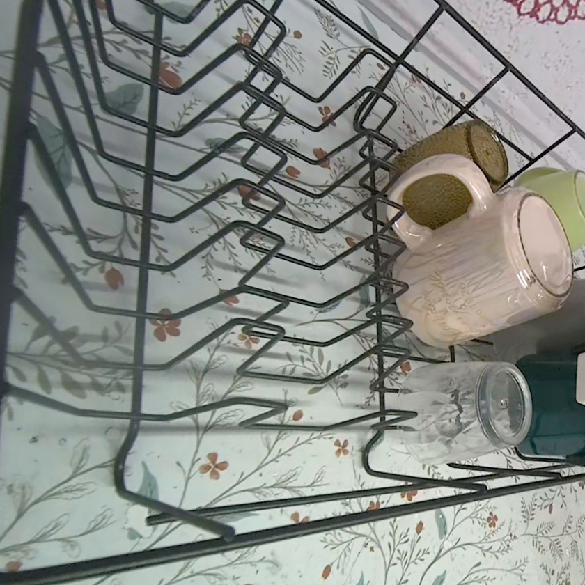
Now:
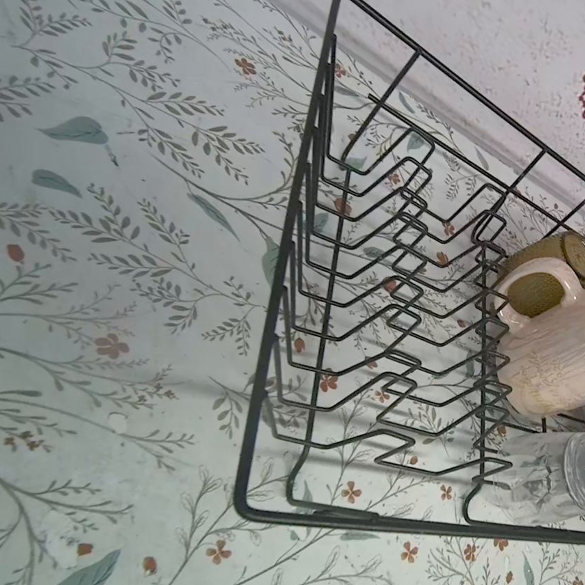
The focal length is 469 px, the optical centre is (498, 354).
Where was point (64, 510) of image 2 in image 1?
out of view
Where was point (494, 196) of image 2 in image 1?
[379, 68]
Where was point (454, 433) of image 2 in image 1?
[348, 375]
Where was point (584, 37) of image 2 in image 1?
out of view
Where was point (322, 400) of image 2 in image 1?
[156, 355]
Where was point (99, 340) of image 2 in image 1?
out of view
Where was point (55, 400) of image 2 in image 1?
out of view
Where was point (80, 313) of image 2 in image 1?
out of view
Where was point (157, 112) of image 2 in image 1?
out of view
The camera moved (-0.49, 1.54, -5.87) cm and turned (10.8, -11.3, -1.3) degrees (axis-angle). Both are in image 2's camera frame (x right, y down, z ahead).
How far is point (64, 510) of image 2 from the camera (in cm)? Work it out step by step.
Same point in image 1: out of view, so can't triangulate
Depth ≈ 23.7 cm
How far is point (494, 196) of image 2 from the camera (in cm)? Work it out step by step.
Same point in image 1: (379, 68)
Lens distortion: small, but non-square pixels can throw off triangulation
Depth ≈ 56.3 cm
